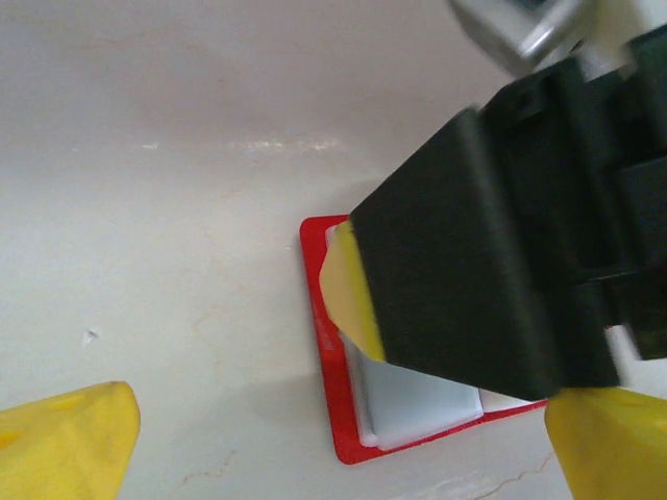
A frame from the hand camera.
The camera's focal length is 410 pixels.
depth to the surface at (345, 358): 0.180 meters
closest to lens, the surface at (357, 247) or the surface at (157, 294): the surface at (357, 247)
farther from lens, the surface at (175, 180) or the surface at (53, 328): the surface at (175, 180)
line length the surface at (388, 423) to the surface at (53, 328): 0.140 meters
lens-to-surface at (260, 236) distance: 0.188 meters
depth at the surface at (388, 423): 0.174 meters
